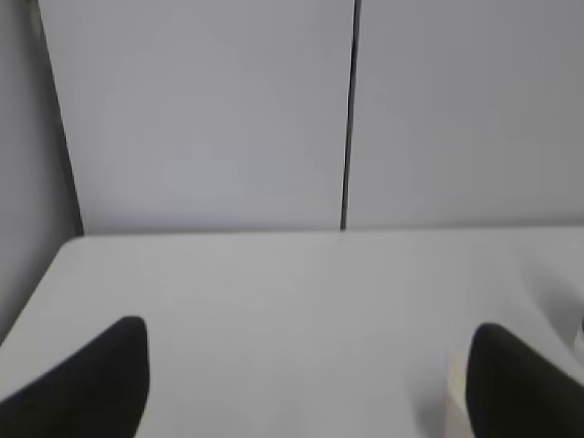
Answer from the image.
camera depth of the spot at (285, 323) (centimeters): 57.9
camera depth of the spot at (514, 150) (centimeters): 72.7
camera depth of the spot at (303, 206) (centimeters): 74.7
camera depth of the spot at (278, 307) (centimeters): 60.4
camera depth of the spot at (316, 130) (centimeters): 68.9
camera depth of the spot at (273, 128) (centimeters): 68.3
